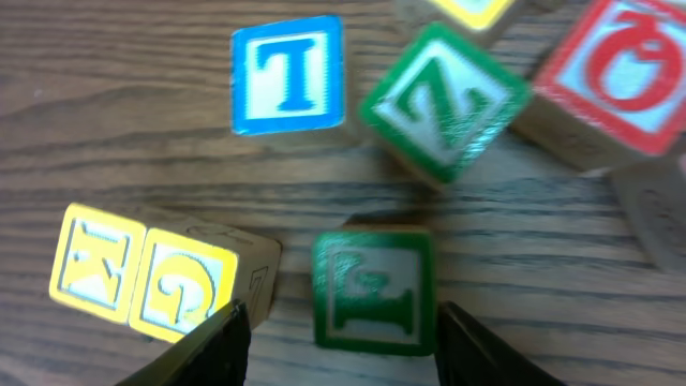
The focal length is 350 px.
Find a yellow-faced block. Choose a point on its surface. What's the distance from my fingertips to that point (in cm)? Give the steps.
Where the fingertips would meet: pixel (339, 319), depth ≈ 9.5 cm
Yellow-faced block: pixel (101, 236), depth ≈ 10.1 cm
Ahead = object depth - fingertip depth = 10.1 - 9.5 = 0.6 cm
Right of the fingertips ≈ -7.0 cm
Down from the fingertips ≈ -2.2 cm
Distance = √(ahead² + right² + down²) = √(0.6² + (-7.0)² + (-2.2)²) = 7.4 cm
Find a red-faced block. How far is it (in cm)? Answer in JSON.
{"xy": [604, 116], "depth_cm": 7.6}
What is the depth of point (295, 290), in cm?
12.0
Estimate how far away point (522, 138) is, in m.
0.11
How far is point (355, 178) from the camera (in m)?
0.12
